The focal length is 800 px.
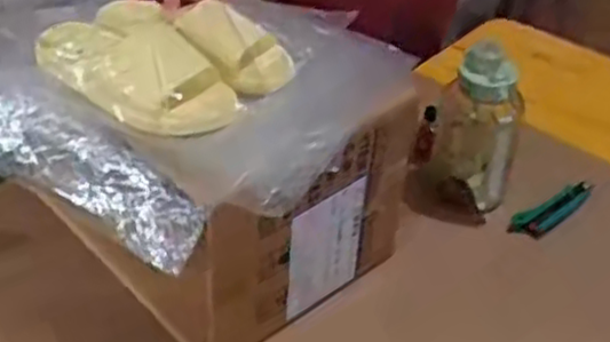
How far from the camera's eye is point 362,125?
0.770 metres

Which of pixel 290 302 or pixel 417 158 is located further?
pixel 417 158

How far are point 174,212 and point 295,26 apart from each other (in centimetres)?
25.2

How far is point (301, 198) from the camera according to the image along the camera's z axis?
0.743 metres

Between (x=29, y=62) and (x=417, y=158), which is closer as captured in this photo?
(x=29, y=62)

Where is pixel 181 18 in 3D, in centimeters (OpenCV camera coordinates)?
(-12.2, -15.0, 78.8)

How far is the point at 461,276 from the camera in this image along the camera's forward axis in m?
1.000

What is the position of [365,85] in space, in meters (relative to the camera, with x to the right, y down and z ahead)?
(0.059, -0.084, 0.778)

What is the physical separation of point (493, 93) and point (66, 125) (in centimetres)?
46.8

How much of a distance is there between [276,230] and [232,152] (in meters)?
0.086

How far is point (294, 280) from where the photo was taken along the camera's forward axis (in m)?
0.845

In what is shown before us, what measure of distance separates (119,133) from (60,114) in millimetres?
74

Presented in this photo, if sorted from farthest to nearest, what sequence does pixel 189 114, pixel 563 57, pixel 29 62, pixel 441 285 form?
pixel 563 57, pixel 441 285, pixel 29 62, pixel 189 114

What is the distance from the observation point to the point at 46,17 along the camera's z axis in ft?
2.918

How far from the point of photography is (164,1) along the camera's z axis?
876mm

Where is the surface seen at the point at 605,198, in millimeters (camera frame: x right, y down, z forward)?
(427, 39, 1130)

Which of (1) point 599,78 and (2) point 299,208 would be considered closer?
(2) point 299,208

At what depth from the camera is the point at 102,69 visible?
736 millimetres

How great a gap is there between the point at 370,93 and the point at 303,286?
22.0cm

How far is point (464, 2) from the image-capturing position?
2184 mm

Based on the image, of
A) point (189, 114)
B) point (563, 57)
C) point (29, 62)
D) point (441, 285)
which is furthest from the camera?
point (563, 57)

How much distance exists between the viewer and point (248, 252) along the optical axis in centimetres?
73.6
